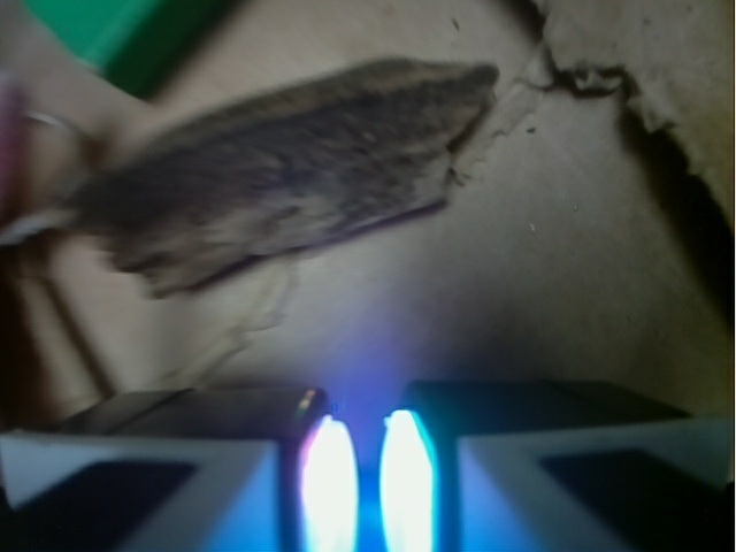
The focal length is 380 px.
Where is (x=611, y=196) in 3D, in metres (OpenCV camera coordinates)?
(0.048, -0.016, 0.067)

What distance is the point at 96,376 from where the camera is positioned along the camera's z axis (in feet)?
0.23

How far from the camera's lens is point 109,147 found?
69 millimetres

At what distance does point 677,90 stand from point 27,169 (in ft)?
0.40

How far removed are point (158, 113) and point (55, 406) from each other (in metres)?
0.06

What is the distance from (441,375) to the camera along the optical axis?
0.232 ft

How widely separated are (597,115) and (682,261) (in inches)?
1.26

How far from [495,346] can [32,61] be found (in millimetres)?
105

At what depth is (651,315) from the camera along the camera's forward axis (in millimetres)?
68

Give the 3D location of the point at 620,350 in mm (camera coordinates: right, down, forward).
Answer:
(51, 13, 69)

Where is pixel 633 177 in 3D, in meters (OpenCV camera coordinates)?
(0.052, -0.019, 0.066)

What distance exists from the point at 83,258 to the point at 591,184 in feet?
0.32

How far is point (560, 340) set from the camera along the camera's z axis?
0.07m

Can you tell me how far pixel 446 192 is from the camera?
68 millimetres

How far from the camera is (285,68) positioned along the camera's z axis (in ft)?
0.22

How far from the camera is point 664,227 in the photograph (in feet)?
0.22

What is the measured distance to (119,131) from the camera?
69mm

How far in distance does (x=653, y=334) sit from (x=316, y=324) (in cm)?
6.4
